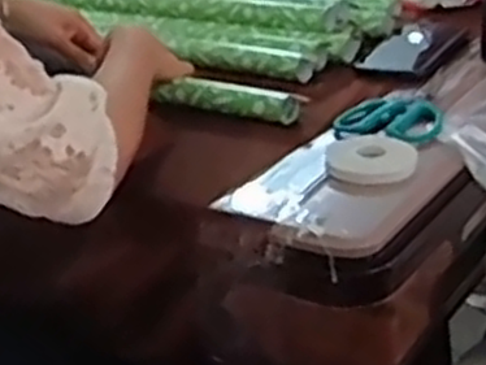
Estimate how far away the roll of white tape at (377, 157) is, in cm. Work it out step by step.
Edges: (325, 160), (418, 160)
Actual size ≈ 7.7 cm
Size in the image = 418 − 325 = 93 px
Focal length ≈ 940 px
Distance = focal length × actual size / size in the image = 940 × 7.7 / 93 = 77.8 cm
